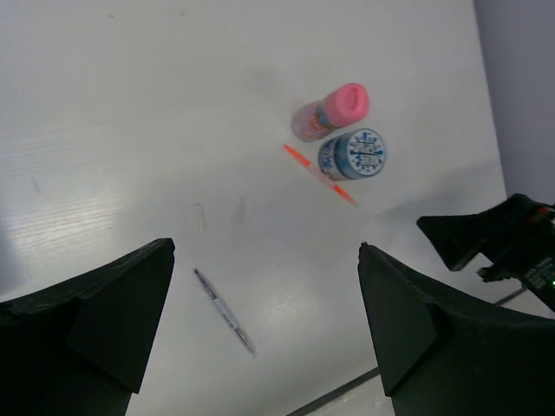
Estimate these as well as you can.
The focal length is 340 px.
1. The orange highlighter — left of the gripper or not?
no
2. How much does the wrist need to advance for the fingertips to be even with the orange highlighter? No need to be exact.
276 mm
